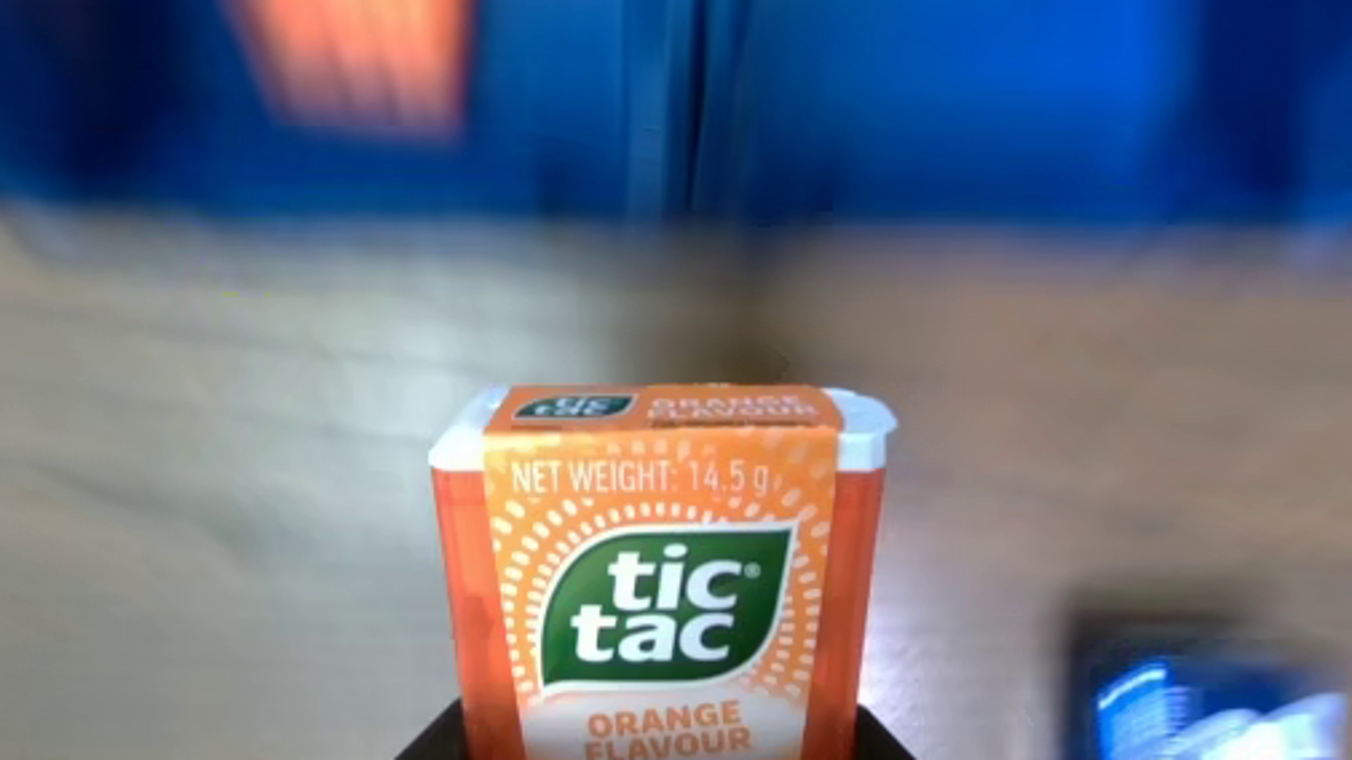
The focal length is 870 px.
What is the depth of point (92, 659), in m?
0.173
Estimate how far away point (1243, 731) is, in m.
0.174
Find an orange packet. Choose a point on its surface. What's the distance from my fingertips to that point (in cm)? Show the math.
Where the fingertips would meet: at (644, 759), depth ≈ 9.6 cm
Orange packet: at (657, 507), depth ≈ 6.9 cm
Ahead = object depth - fingertip depth = 6.9 - 9.6 = -2.7 cm
Right of the fingertips ≈ 0.1 cm
Down from the fingertips ≈ -3.0 cm
Straight-line distance = sqrt(ahead^2 + right^2 + down^2) = sqrt((-2.7)^2 + 0.1^2 + (-3.0)^2) = 4.0 cm
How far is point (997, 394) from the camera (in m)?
0.172
